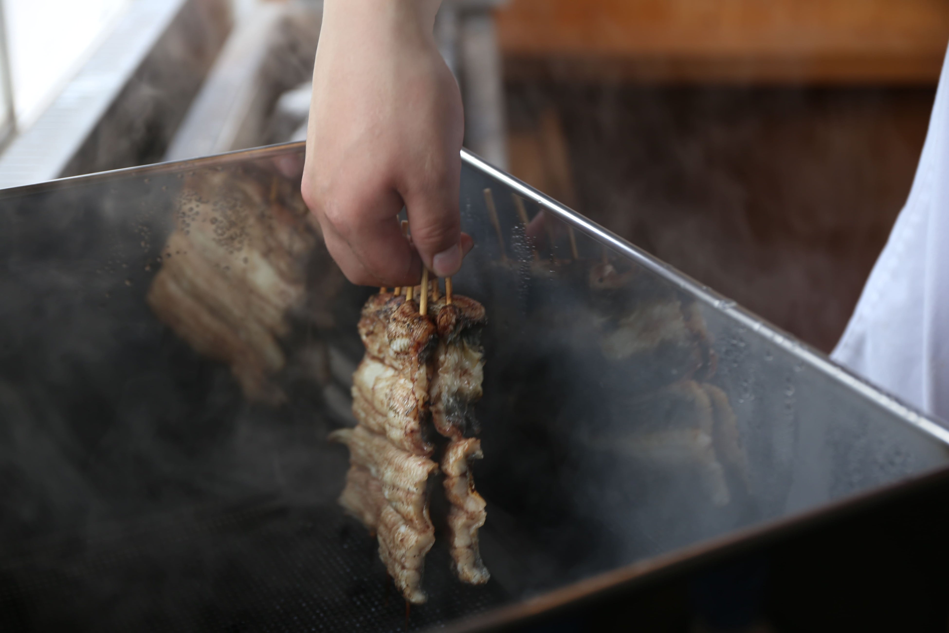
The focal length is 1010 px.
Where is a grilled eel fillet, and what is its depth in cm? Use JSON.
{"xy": [393, 437], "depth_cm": 60.9}
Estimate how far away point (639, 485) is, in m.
0.591
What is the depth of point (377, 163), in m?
0.504
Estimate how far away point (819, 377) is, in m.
0.484
